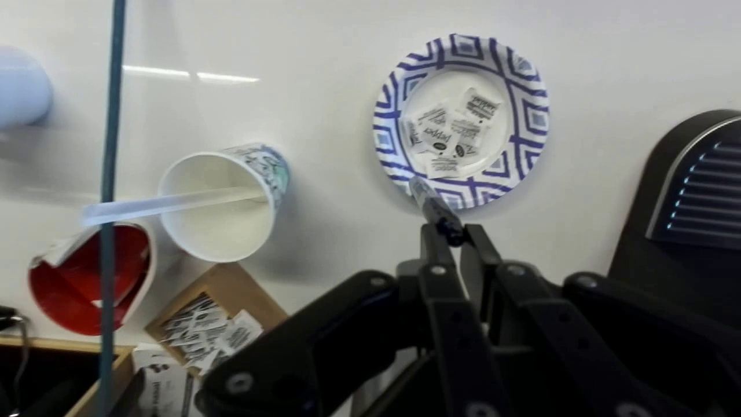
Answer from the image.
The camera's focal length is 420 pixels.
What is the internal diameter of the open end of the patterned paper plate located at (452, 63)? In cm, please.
13.6 cm
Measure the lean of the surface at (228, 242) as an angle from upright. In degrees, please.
31°
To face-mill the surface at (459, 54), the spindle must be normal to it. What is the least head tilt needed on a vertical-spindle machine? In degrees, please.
46°
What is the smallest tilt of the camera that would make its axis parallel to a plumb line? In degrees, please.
19°
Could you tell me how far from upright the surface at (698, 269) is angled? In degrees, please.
36°
